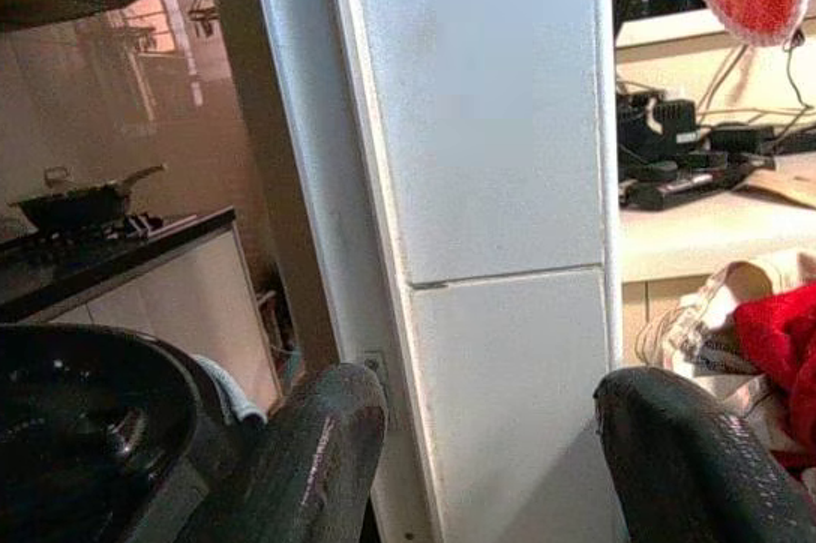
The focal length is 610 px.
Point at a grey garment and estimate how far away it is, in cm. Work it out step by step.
Location: (234, 398)
Opposite edges: (197, 354), (251, 418)
Size in the image = √((251 − 197)² + (418 − 354)²) = 84 px
Actual size ≈ 4.8 cm
Depth = focal length × actual size ÷ size in the image = 610 × 4.8 ÷ 84 = 34.9 cm
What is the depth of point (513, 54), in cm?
34.2
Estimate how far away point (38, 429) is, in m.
0.309
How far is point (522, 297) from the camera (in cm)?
39.8
